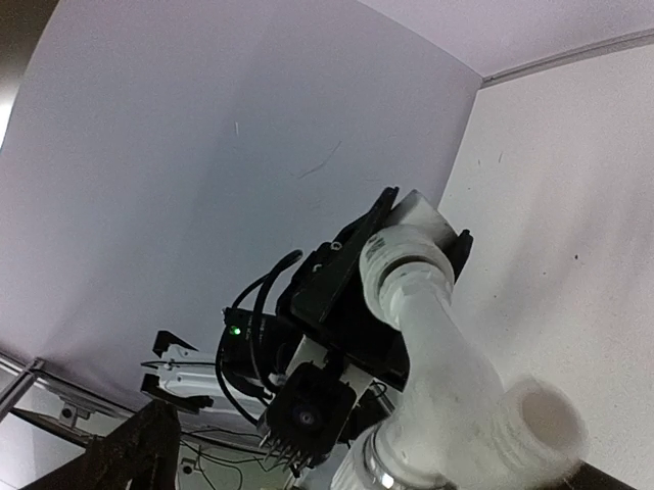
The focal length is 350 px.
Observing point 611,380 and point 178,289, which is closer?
point 611,380

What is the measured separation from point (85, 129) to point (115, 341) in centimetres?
45.2

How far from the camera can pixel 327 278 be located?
0.180 m

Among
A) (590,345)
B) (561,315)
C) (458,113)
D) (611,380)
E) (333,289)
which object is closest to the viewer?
(333,289)

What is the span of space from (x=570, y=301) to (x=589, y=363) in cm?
8.6

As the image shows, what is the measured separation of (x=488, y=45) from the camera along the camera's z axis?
1.935 ft

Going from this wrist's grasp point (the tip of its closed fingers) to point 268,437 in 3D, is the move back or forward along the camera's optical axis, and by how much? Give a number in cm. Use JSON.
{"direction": "forward", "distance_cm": 3.7}

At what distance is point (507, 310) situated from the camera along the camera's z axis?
0.459 meters

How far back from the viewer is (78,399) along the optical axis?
0.628 m

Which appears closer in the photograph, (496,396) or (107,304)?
(496,396)

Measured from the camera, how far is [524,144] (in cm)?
52.6

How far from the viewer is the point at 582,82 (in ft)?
1.358

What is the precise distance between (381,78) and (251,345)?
0.635 meters

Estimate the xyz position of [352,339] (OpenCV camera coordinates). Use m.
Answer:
(0.018, 0.051, 0.187)

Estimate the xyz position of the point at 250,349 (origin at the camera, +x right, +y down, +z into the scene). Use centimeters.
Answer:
(-5.3, 7.9, 25.8)

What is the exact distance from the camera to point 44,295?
607 mm

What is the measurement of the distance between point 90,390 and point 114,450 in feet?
2.707

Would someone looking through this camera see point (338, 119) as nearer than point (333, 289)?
No

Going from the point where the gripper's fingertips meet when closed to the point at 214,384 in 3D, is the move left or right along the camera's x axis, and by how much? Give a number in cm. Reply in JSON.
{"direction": "left", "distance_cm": 12.2}

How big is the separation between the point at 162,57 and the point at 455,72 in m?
0.643

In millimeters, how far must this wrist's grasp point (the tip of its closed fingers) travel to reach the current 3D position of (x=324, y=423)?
61

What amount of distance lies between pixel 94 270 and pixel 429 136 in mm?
772

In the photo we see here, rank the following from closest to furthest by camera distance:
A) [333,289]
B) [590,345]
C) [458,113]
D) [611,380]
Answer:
1. [333,289]
2. [611,380]
3. [590,345]
4. [458,113]

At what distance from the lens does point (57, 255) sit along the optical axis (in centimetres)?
60.3

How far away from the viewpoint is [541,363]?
0.369 meters

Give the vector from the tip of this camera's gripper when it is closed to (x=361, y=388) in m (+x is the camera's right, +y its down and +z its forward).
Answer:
(0.022, 0.033, 0.102)

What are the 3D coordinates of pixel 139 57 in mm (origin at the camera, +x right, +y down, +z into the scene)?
(-362, -378, 575)
